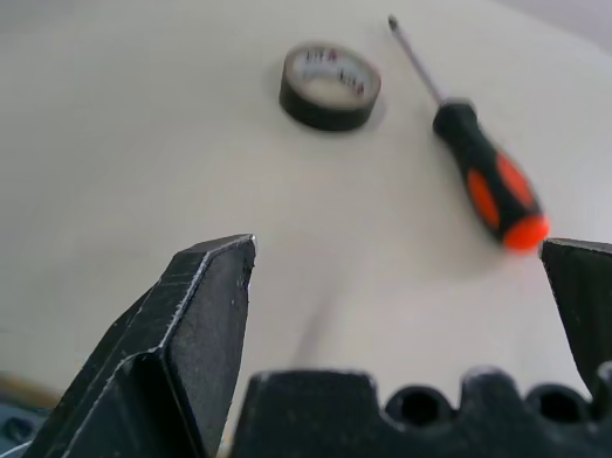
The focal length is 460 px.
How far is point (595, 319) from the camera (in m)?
0.083
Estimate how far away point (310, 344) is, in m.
0.159
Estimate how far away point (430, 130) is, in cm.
25.8
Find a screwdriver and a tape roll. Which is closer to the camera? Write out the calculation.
Screwdriver: at (503, 198), depth ≈ 21.4 cm
Tape roll: at (331, 87), depth ≈ 23.7 cm
Compare the depths: 21.4 < 23.7
Answer: screwdriver
